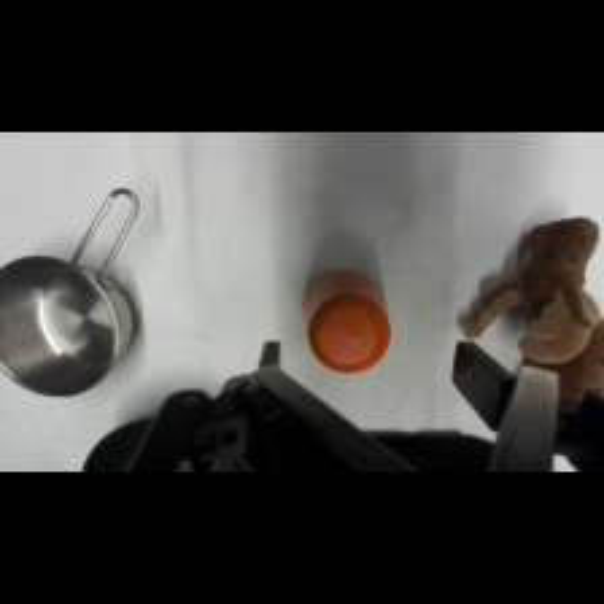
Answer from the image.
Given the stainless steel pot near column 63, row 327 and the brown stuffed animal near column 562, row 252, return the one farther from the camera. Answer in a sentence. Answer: The stainless steel pot, it's more distant.
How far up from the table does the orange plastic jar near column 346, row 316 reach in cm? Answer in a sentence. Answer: I'd say 8.4 centimeters.
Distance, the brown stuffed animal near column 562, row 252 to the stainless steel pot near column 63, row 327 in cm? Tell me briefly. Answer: About 47.8 centimeters, straight-line.
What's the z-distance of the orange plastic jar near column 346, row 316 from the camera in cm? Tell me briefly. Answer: Approximately 24.3 centimeters.
